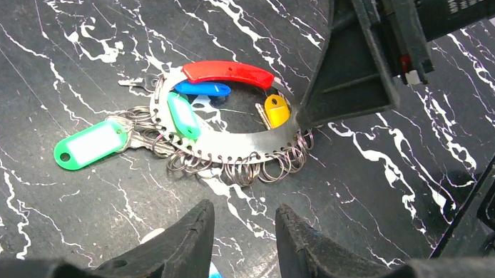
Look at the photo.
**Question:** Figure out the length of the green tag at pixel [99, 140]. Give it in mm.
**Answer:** 49mm

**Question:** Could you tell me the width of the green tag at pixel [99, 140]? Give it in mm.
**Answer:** 22mm

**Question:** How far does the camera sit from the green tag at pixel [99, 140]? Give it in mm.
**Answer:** 216mm

